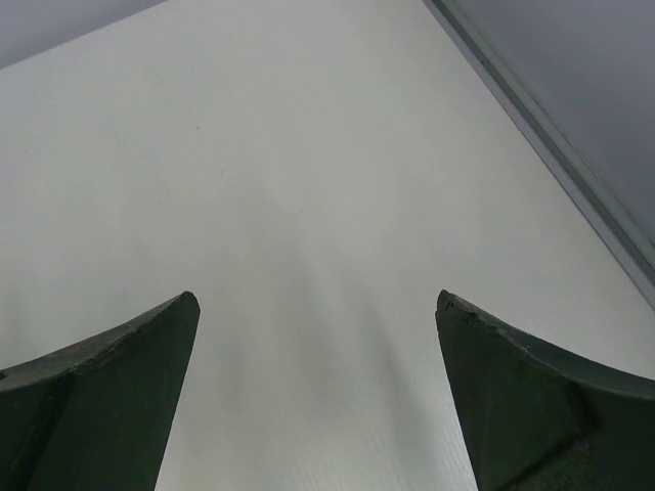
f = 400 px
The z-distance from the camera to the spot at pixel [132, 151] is 36 centimeters.
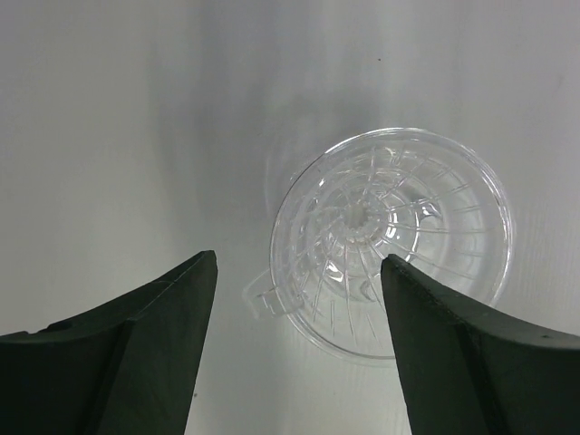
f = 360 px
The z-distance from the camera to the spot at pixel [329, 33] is 21 centimeters.
